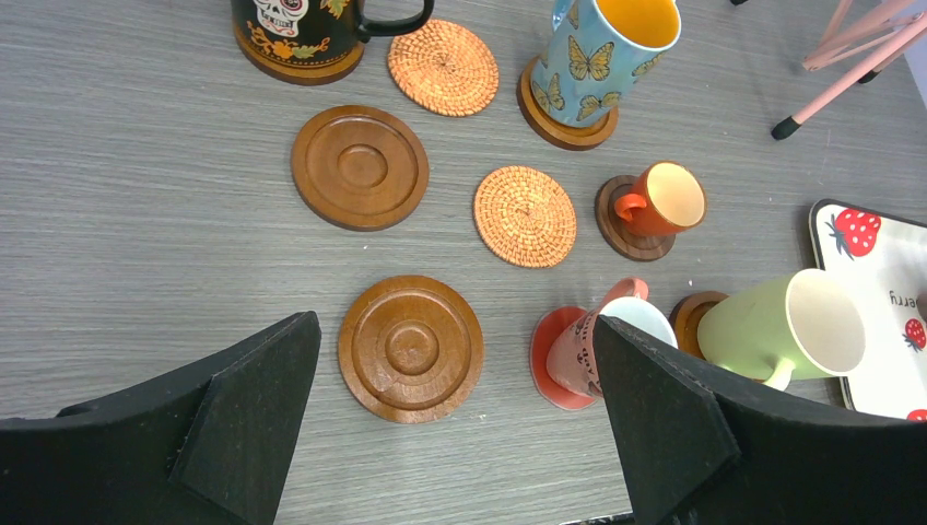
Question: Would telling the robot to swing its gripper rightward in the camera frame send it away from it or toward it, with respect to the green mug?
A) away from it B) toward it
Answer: B

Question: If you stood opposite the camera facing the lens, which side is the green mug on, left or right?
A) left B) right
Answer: A

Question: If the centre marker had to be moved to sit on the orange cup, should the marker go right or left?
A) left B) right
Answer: B

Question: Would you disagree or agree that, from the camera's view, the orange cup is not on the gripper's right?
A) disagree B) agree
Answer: A

